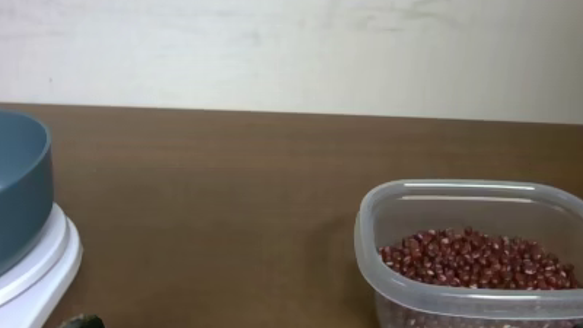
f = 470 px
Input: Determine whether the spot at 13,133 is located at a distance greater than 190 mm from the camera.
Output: yes
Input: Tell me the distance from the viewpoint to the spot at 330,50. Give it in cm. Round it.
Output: 59
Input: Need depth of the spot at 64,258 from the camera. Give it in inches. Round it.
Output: 14
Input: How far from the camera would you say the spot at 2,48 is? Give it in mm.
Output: 624
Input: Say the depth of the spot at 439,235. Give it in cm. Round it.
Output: 32
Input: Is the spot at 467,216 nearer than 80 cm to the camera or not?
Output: yes
